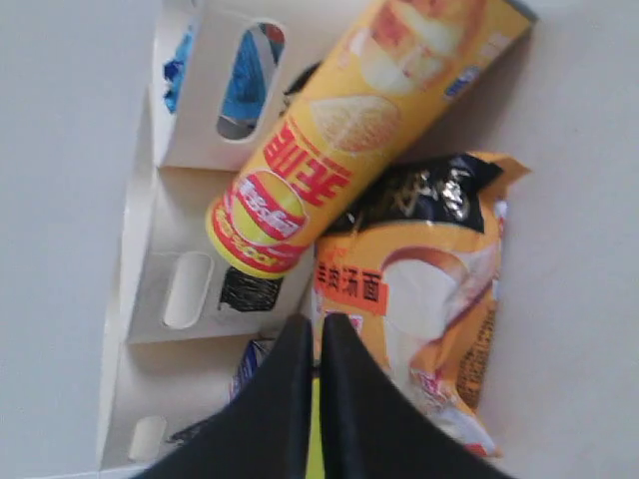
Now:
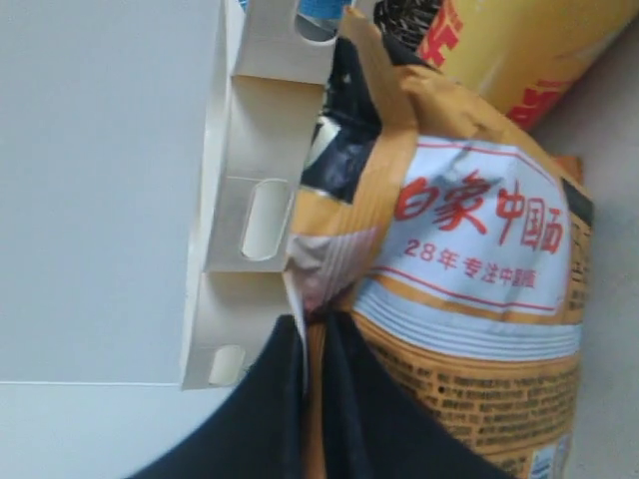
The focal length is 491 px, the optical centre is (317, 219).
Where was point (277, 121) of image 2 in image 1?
[197, 202]
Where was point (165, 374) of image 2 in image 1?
[73, 463]
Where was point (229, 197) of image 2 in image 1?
[153, 271]
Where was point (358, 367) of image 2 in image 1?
on the gripper
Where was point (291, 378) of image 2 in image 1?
on the gripper
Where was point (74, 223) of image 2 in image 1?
out of view
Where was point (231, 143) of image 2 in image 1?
[155, 223]
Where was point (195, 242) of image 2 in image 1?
[111, 317]
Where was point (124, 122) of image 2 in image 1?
[41, 200]
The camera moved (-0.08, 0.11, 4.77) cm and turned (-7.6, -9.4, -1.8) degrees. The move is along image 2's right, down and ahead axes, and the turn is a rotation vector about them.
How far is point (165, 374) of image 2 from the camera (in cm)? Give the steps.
In image 1: (73, 463)
Lens distortion: small
Corrected for the turn = (73, 463) rotated by (7.6, 9.4, 1.8) degrees = (171, 369)
Shift in x = 171 - 165 = 6 px, too small to triangulate
Depth by eye ≈ 100.9 cm
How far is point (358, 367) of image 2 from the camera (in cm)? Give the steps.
In image 1: it moves with the camera, so can't triangulate
Depth by eye ≈ 9.0 cm
